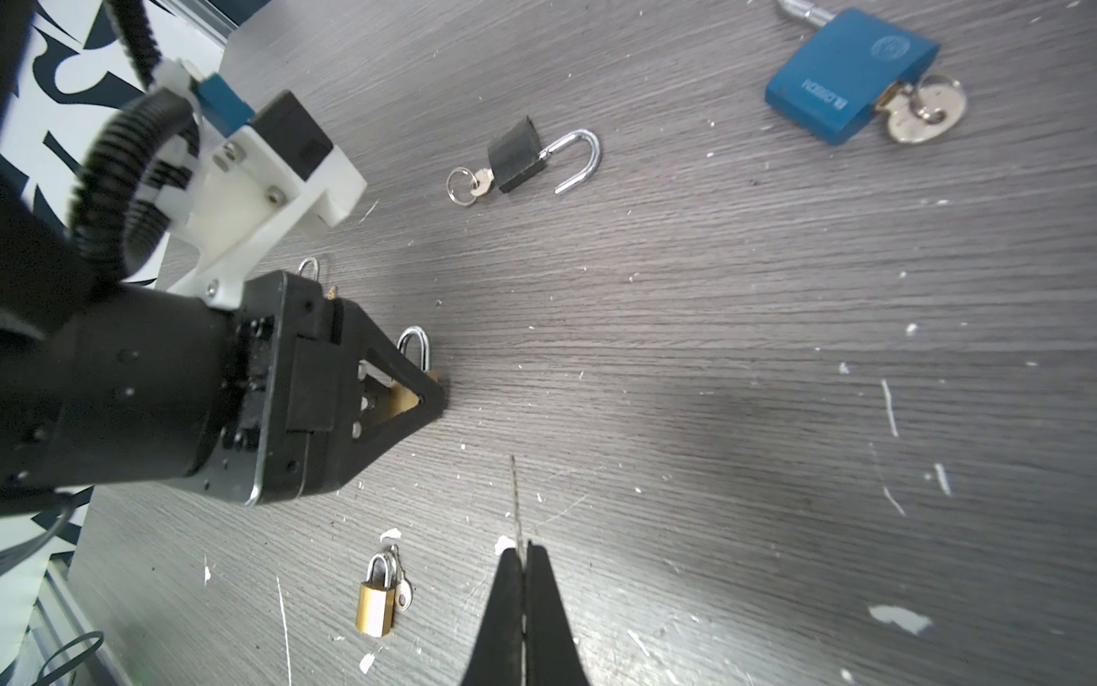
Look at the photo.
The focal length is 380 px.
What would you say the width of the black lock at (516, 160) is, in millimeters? Around 31 mm.
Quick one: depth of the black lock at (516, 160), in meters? Around 0.213 m.
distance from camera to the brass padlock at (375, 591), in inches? Around 7.9 in.
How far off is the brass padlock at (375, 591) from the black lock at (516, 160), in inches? Around 9.0 in.
